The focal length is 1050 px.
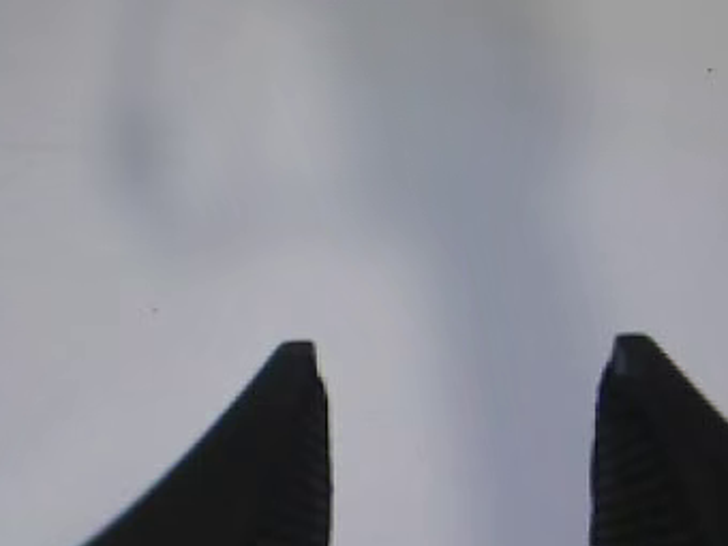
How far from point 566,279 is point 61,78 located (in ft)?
0.562

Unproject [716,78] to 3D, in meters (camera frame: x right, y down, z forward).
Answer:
(0.116, -0.064, 0.334)

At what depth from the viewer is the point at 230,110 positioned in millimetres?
332

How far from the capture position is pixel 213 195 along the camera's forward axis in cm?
33.6

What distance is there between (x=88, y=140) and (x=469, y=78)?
4.72 inches

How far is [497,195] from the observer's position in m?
0.338

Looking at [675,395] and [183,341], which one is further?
[183,341]

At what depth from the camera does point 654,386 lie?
0.103m

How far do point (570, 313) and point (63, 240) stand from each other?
6.38 inches

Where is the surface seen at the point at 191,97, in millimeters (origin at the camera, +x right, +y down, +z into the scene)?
(-54, -55, 331)

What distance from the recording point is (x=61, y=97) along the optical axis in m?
0.330

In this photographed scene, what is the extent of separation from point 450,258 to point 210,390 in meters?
0.086

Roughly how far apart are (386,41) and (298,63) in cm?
2.9

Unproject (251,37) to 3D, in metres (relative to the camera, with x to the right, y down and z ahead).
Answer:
(-0.035, -0.074, 0.328)

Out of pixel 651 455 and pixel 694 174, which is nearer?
pixel 651 455

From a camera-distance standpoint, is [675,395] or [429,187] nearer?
[675,395]

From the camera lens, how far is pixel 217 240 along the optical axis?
0.338 m

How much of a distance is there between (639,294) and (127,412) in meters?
0.168

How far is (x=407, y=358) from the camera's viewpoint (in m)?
0.346

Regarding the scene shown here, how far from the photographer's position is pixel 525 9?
0.329 m

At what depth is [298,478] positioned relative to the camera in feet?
0.334
